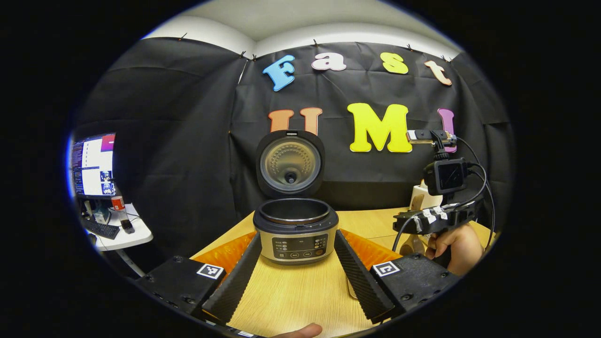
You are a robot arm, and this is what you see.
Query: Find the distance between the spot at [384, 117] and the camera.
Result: 0.612 m.
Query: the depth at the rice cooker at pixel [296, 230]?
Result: 0.265 m.
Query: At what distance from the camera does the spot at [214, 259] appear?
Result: 0.078 m.
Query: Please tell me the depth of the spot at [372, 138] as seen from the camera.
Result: 0.646 m.
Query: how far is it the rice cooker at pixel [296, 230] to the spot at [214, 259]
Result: 0.202 m.
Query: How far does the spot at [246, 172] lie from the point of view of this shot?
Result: 0.852 m.
